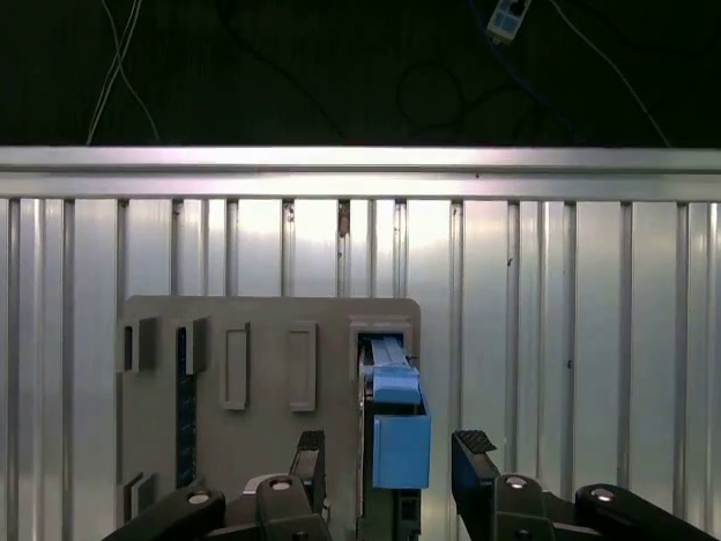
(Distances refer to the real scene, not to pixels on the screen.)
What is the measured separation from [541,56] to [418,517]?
1.235 meters

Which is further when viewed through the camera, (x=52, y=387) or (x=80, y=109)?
(x=80, y=109)

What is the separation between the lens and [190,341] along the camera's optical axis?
0.295 meters

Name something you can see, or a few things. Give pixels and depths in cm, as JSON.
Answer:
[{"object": "ribbed metal table", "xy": [572, 339], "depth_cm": 32.5}]

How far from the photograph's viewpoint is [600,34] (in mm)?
1138

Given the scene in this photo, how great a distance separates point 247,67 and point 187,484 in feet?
3.596

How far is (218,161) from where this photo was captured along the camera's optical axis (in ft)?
1.068

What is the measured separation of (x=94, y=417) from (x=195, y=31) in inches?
44.35

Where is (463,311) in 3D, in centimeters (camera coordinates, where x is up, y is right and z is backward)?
(-2.9, 7.3, -32.3)

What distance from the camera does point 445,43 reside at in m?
1.147

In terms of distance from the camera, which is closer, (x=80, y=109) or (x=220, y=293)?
(x=220, y=293)

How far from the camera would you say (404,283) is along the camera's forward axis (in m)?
0.325

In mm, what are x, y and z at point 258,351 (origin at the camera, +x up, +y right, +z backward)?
(-56, -71, -316)

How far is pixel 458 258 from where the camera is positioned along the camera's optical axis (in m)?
0.328

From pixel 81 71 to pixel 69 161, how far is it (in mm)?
1085

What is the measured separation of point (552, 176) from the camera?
0.321 metres

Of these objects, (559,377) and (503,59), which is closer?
(559,377)

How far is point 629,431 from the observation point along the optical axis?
0.319 meters
